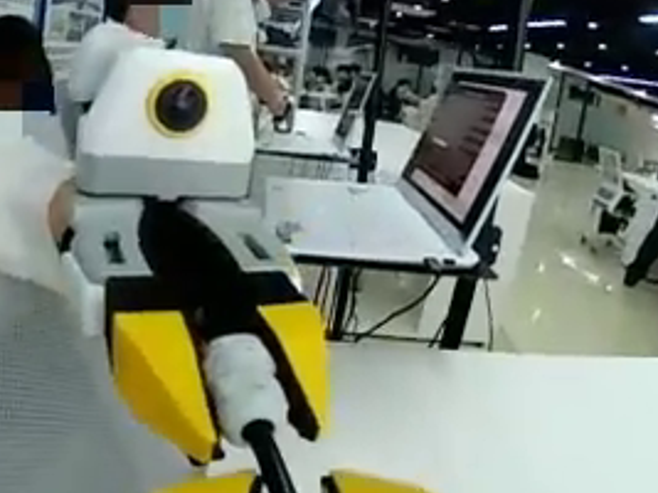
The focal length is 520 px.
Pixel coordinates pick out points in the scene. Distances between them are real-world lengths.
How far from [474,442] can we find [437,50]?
195.31 inches

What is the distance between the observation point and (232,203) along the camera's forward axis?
22.6 cm

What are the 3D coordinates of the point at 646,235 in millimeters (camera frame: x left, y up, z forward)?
(-2390, 81, 3377)

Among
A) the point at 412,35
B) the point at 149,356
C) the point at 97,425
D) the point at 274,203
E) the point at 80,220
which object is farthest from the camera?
the point at 412,35

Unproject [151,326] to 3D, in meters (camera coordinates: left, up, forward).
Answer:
(0.051, -0.023, 0.144)

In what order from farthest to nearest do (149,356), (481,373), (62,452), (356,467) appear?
1. (481,373)
2. (356,467)
3. (62,452)
4. (149,356)

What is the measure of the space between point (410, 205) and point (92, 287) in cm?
69.9

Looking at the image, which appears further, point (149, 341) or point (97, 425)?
point (97, 425)

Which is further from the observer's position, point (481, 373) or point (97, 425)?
point (481, 373)

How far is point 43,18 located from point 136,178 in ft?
7.834

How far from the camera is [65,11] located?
2.193m

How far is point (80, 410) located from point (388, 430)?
335mm

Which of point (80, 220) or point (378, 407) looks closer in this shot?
point (80, 220)

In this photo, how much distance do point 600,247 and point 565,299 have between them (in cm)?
155.6

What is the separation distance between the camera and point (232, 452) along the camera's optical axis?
17.80 inches

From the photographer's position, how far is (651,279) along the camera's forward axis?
12.012 feet

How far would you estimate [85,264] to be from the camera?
0.163 metres

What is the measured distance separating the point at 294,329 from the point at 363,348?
540mm

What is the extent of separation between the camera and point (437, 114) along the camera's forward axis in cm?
85.9

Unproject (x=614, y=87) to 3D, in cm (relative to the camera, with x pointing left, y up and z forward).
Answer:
(-319.3, 174.8, 495.4)

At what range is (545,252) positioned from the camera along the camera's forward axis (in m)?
4.072

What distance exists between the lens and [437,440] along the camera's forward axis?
0.519m

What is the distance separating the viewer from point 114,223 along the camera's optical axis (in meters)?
0.187
